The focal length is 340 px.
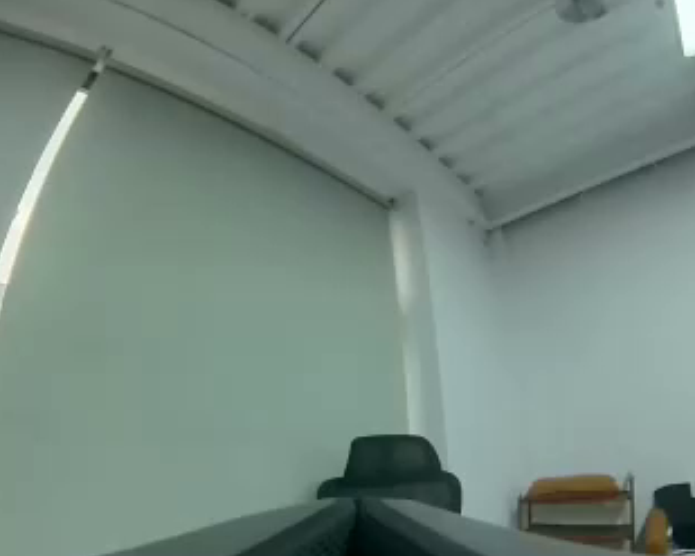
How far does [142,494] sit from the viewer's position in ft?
2.66

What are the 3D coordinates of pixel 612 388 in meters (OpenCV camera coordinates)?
(1.881, 0.715, 1.944)

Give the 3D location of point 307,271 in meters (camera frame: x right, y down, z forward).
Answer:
(-0.193, -0.034, 1.625)

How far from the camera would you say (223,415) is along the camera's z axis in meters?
1.09

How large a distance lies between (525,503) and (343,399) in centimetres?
152.4

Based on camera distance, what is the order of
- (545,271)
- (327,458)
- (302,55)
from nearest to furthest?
(327,458)
(302,55)
(545,271)

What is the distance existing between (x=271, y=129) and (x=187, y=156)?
1.673 feet

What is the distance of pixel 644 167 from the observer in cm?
220.7

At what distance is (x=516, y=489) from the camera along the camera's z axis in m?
1.99

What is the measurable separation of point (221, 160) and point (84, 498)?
1398 mm

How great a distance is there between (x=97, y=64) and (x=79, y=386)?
1.30 meters

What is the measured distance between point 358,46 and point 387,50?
158 millimetres

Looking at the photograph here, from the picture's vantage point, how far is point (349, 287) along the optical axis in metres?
1.80

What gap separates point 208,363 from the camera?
1.13 meters

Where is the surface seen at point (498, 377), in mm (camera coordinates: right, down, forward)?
(1096, 694, 2260)

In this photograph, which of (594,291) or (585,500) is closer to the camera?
(585,500)

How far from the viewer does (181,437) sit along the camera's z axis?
968mm

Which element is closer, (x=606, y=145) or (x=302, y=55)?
(x=302, y=55)

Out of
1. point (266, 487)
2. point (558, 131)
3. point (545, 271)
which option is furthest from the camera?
point (545, 271)

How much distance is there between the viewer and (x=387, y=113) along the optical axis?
6.918 feet

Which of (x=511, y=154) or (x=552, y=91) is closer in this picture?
(x=552, y=91)

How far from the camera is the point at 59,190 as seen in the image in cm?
96.8

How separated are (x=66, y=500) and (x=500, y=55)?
270.5cm
